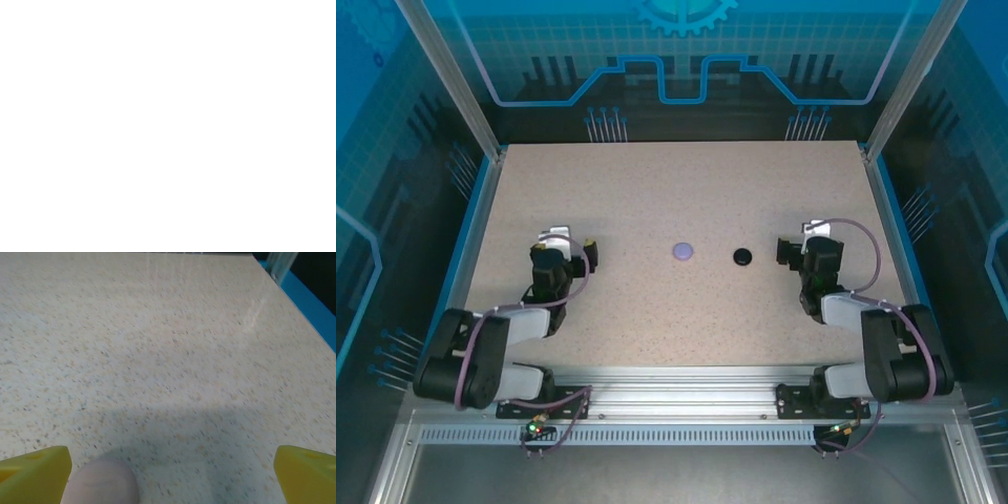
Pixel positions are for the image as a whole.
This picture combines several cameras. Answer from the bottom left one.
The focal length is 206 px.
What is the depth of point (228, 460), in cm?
17.3
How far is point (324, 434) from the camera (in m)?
0.20
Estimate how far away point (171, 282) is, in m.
0.34
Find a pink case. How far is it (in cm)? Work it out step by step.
Pixel: (102, 483)
Edge pixels: (72, 480), (136, 480)
Apparent size = 136 - 72 = 64 px
True size ~ 4.3 cm
Depth = focal length * true size / apparent size = 206 * 4.3 / 64 = 13.8 cm
